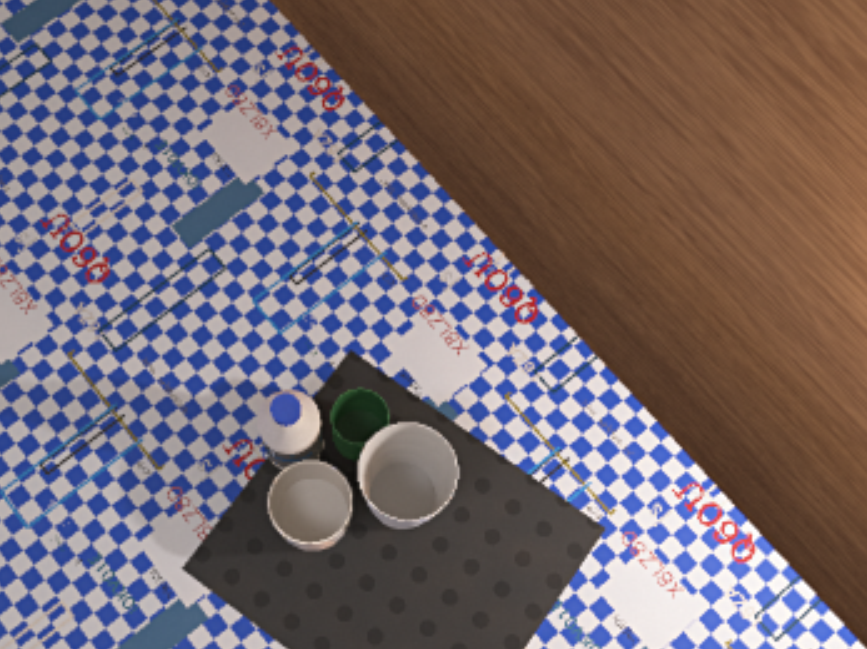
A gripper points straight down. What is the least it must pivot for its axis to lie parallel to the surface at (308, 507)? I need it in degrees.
90 degrees.
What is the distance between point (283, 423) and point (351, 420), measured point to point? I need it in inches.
6.8 inches.
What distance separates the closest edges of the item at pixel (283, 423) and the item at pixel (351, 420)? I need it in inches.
0.4 inches.
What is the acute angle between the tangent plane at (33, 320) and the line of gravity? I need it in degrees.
90 degrees.
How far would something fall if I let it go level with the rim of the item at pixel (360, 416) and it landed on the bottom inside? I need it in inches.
3.2 inches.
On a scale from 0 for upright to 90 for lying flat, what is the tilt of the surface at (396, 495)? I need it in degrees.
90 degrees.
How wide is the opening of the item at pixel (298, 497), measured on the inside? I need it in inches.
3.3 inches.
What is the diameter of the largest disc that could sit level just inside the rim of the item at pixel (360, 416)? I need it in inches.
2.3 inches.
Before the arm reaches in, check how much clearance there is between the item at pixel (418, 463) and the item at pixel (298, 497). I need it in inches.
0.5 inches.
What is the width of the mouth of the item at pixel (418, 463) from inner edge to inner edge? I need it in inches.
3.8 inches.
